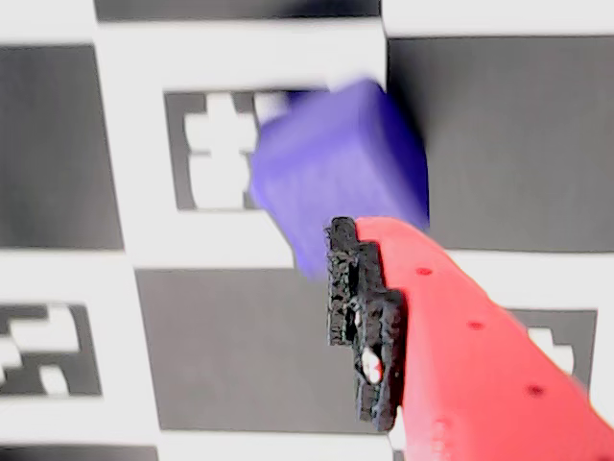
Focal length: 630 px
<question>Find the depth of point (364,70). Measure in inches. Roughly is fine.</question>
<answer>5</answer>
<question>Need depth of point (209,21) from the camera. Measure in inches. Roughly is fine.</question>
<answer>5</answer>
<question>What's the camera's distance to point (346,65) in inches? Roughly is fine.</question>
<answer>5</answer>
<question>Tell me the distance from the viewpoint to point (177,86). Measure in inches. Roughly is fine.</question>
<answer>6</answer>
